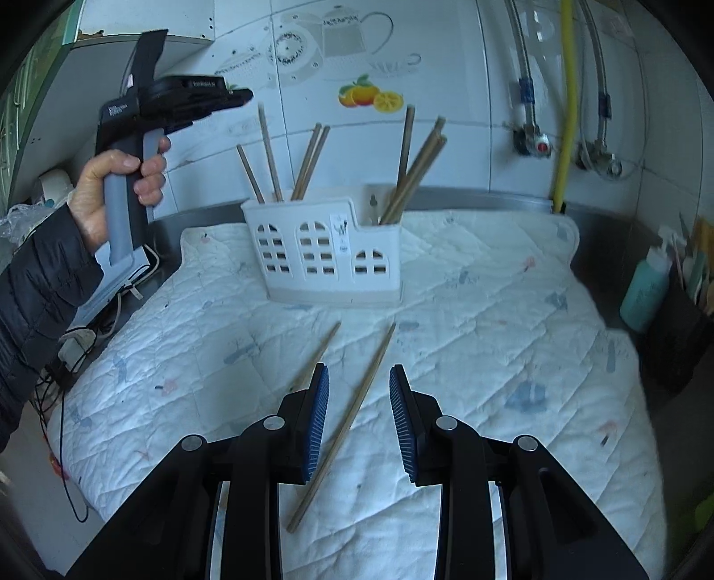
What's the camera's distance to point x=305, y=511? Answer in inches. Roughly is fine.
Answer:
6 in
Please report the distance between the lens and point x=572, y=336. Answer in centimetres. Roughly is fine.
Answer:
25 cm
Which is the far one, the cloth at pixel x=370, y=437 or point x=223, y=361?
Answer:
point x=223, y=361
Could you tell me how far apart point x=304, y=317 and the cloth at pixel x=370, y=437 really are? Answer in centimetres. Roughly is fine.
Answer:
18 cm
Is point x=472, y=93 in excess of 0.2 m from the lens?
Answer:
yes
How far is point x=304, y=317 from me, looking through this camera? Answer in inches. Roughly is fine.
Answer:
14 in
